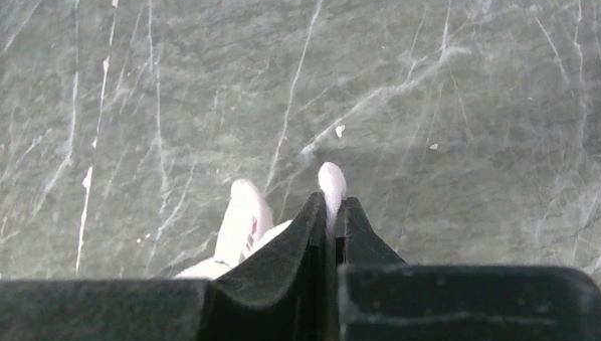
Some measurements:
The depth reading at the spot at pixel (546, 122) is 28.2 cm.
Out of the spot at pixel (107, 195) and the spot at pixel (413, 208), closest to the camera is the spot at pixel (413, 208).
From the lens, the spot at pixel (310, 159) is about 35.4 cm away.
